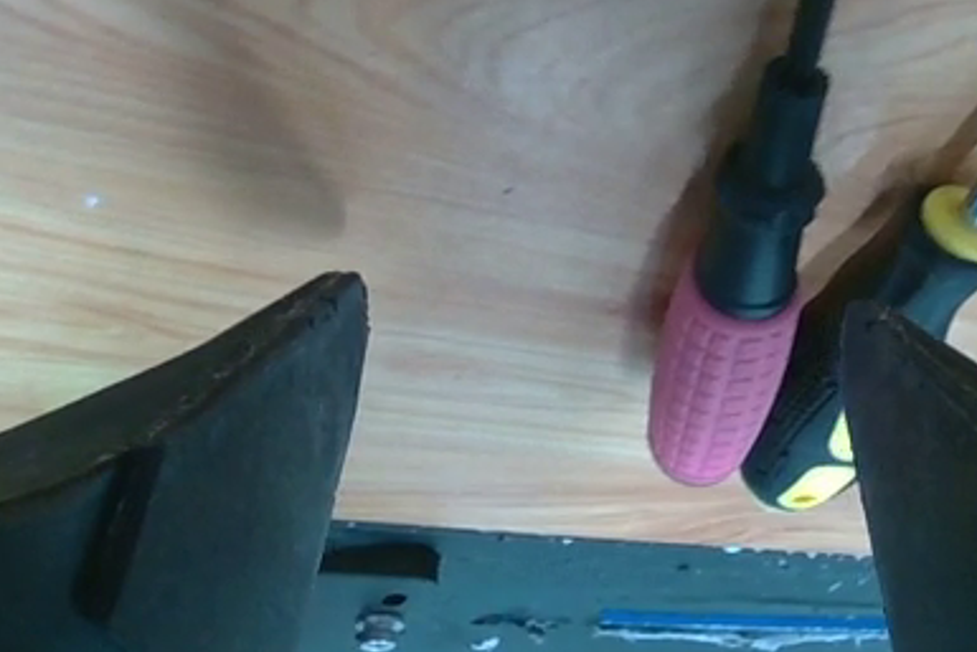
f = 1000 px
- If a robot used the black-and-yellow screwdriver near column 952, row 247's position as its estimate of where the pink-handled screwdriver near column 732, row 315 is, which way would that estimate be off in the image, right or left?
a: right b: left
- a: right
- If someone named the wrong side of the black-and-yellow screwdriver near column 952, row 247 for the pink-handled screwdriver near column 732, row 315 from the camera's view, which side would a correction say: right or left?
a: right b: left
- b: left
